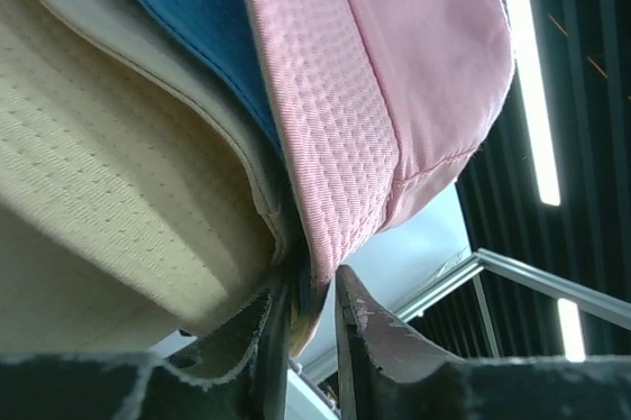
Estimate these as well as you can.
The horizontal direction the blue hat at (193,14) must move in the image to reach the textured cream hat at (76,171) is left.
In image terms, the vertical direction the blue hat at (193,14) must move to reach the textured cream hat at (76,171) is down.
